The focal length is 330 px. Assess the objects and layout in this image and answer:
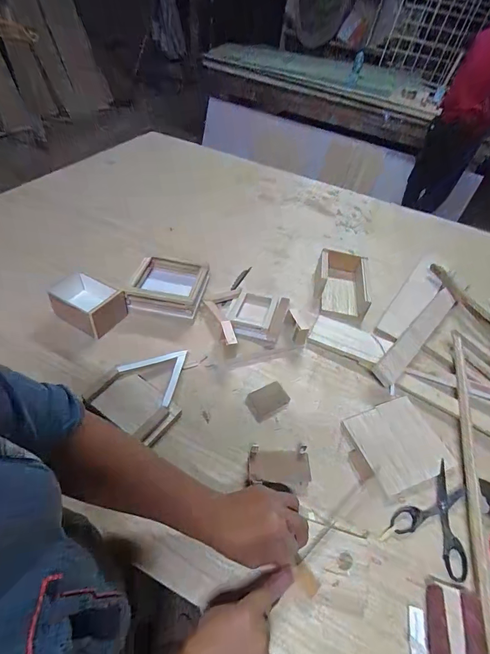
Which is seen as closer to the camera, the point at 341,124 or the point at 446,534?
the point at 446,534

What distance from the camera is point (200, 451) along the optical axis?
49.3cm

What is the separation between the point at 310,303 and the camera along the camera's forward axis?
2.368ft

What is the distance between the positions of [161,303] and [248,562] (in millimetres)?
438

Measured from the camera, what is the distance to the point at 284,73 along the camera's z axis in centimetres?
217.8

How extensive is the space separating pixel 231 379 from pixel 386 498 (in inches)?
11.60

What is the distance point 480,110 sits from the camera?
198.3 centimetres

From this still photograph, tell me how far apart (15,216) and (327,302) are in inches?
31.51

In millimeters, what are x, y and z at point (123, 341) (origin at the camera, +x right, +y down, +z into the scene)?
(-231, 28, 621)

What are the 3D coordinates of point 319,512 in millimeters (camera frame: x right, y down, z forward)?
(104, 260, 456)

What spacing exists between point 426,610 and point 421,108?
2766mm

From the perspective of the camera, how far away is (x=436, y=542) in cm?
44.0

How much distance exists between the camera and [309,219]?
0.966 meters

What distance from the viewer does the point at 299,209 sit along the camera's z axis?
3.288ft

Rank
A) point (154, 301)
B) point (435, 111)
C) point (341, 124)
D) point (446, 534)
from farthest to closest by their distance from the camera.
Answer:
1. point (341, 124)
2. point (435, 111)
3. point (154, 301)
4. point (446, 534)

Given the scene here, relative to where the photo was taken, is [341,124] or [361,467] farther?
[341,124]

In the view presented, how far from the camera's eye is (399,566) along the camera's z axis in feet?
1.380

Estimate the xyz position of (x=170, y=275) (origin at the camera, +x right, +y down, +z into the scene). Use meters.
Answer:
(-0.161, -0.111, 0.704)

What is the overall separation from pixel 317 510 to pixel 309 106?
8.846ft

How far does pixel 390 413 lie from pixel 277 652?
36.1cm

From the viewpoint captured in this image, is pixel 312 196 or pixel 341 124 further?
pixel 341 124

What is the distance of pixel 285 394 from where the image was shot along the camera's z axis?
1.843 ft

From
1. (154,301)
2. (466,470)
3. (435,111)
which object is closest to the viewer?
(466,470)
